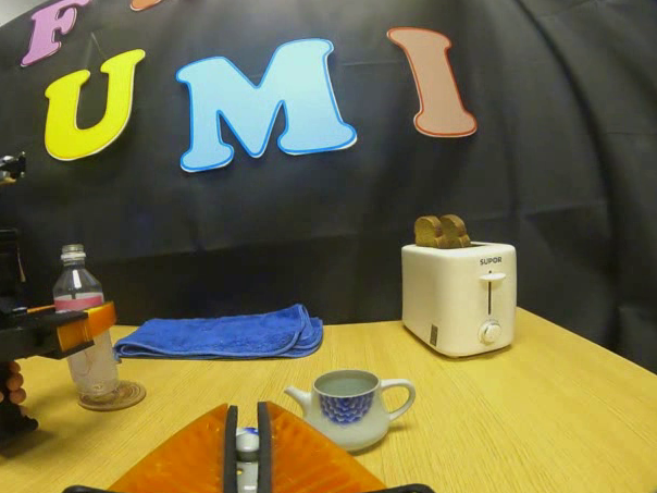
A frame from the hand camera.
Operator: Depth-wise, the point at (126,267) or the point at (246,397): which comes first?
Robot: point at (246,397)
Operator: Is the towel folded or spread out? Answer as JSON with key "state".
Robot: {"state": "folded"}
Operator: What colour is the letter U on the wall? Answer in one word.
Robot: Yellow
Operator: Which lies at a shorter distance from the camera: the white toaster at pixel (457,298) or the folded blue towel at pixel (224,332)?
Robot: white toaster
Operator: Determine whether the coaster at pixel (123,397) is positioned farther from the camera than the point at (84,468).
Robot: yep
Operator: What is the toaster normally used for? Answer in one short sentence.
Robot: It is used for toasting slices of bread.
